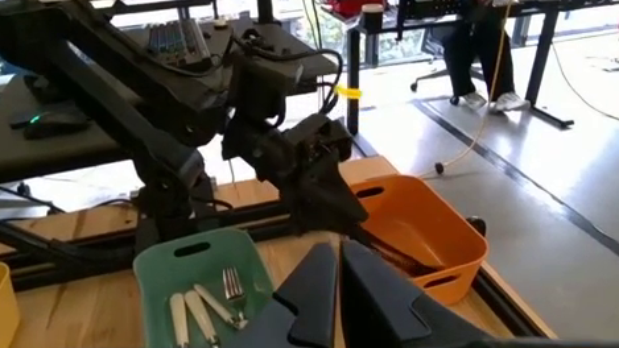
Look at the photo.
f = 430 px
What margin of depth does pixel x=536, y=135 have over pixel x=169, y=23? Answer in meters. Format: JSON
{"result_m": 1.62}
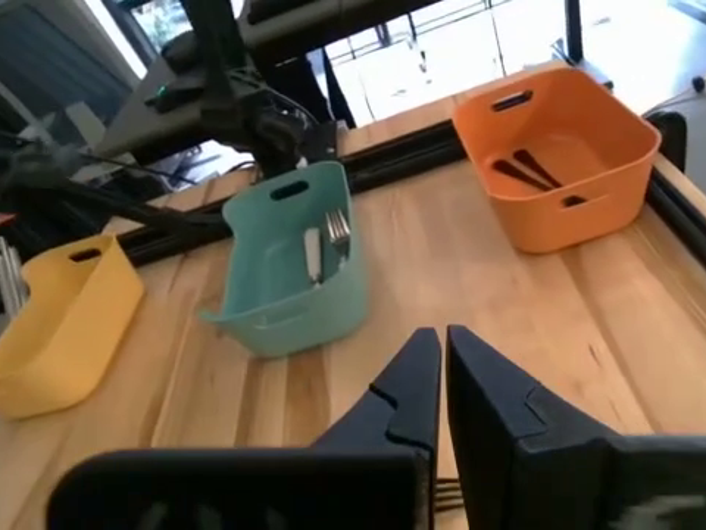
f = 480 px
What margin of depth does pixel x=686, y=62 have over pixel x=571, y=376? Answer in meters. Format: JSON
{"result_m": 1.68}
